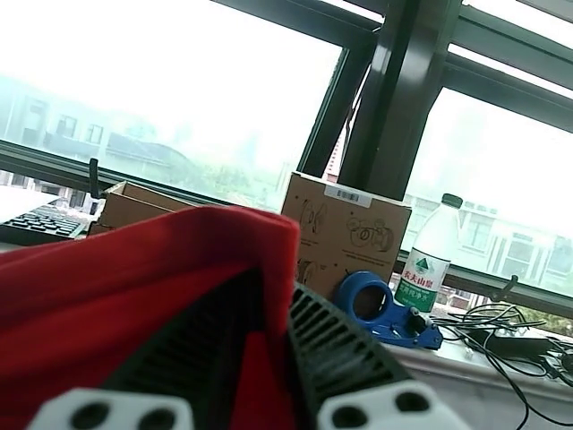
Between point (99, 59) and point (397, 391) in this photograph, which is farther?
point (99, 59)

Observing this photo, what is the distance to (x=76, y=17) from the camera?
0.81m

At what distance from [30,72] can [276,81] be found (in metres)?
0.50

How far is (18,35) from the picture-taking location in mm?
801

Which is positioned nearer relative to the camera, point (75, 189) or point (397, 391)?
point (397, 391)

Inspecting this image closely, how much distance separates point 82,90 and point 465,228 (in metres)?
0.90

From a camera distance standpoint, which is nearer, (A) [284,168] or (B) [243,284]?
(B) [243,284]

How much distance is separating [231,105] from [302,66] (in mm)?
176

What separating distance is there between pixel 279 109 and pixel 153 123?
0.27 m

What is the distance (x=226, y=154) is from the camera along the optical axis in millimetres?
891

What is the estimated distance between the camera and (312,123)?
902 mm

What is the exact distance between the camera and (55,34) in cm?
81.1

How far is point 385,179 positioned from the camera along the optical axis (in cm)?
77.2

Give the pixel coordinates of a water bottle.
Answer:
(429,260)

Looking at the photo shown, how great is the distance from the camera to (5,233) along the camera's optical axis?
1.744 feet

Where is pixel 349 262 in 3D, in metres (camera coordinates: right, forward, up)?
(0.071, 0.570, -0.067)

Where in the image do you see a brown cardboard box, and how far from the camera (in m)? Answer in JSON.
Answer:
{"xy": [345, 233], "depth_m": 0.564}

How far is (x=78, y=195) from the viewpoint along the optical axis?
0.79 meters

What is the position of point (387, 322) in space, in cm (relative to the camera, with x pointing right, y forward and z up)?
(12.5, 57.4, -15.1)
